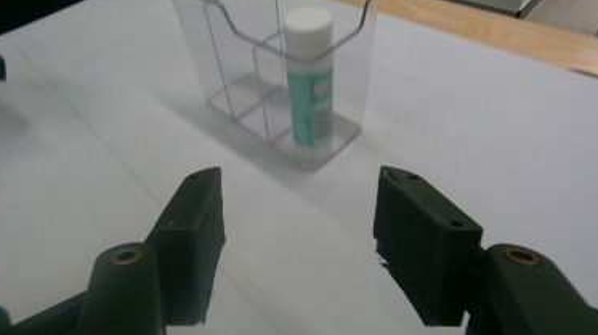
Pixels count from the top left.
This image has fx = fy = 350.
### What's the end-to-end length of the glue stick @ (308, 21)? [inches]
3.4 in

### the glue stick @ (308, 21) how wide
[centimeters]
2.5 cm

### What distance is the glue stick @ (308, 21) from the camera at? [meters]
0.206 m

